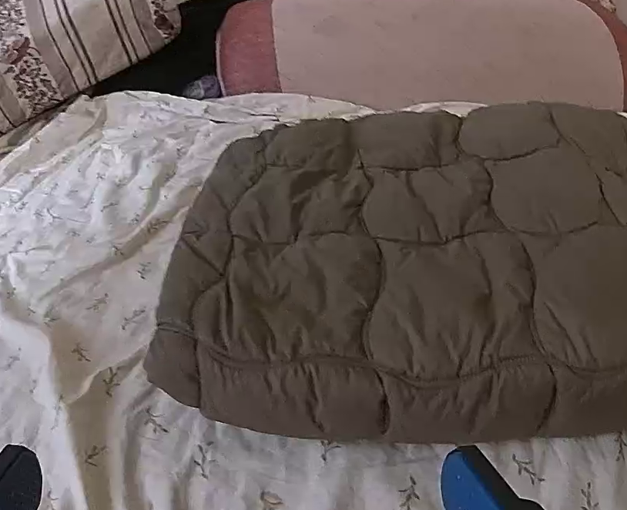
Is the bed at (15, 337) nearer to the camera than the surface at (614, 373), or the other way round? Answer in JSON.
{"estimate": "surface at (614, 373)"}

